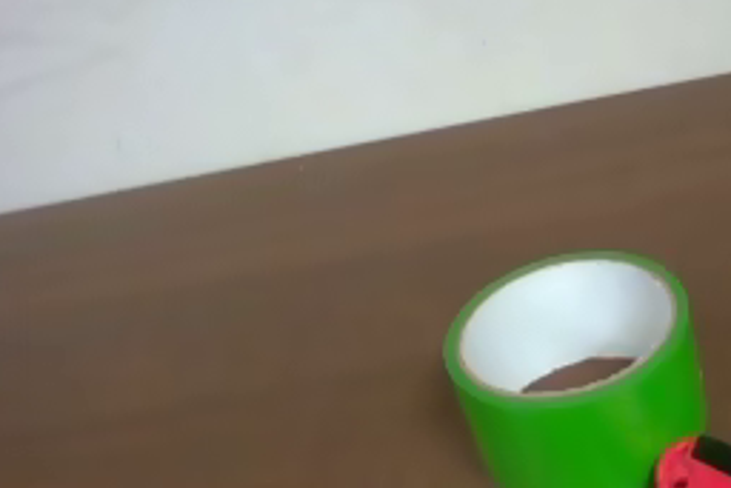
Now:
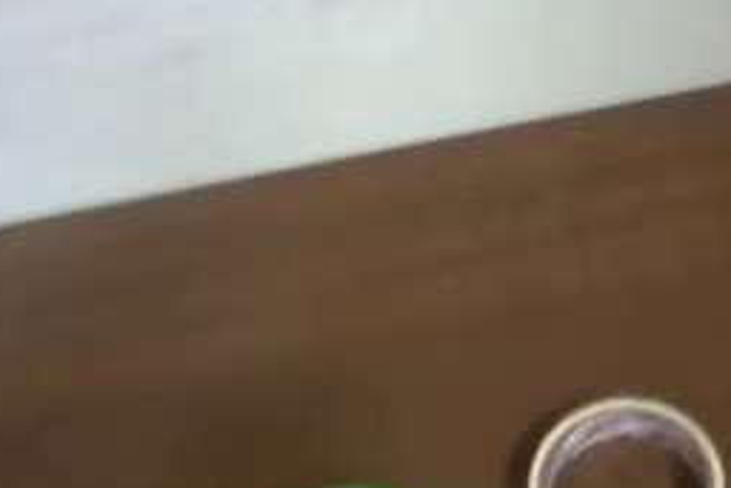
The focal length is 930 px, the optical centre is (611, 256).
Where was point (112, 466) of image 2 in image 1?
[363, 300]
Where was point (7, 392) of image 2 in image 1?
[281, 254]
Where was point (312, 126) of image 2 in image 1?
[579, 58]
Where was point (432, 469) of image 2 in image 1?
hidden
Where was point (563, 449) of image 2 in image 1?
out of view
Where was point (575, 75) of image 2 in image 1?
out of view
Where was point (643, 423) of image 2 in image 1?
out of view
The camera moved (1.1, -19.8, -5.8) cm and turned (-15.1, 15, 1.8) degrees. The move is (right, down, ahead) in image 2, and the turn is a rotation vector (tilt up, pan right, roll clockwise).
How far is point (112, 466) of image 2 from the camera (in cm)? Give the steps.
Match in image 1: (363, 300)
Lens distortion: small
With the camera's turn undone = (363, 300) rotated by (15.1, -15, -1.8) degrees = (62, 54)
Parallax in y = 54 - 466 = -412 px
Pixels from centre = 54 - 256 = -202 px
Depth = (focal length × move down - pixels from centre × move ahead) / parallax = (930 × (-19.8) - (-202) × (-5.8)) / (-412) = (-18414 - 1171.6) / (-412) = -19585.6 / (-412) = 47.5 cm
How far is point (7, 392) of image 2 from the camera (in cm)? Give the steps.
Match in image 1: (281, 254)
Lens distortion: too large to triangulate
Estimated depth ≈ 50.6 cm
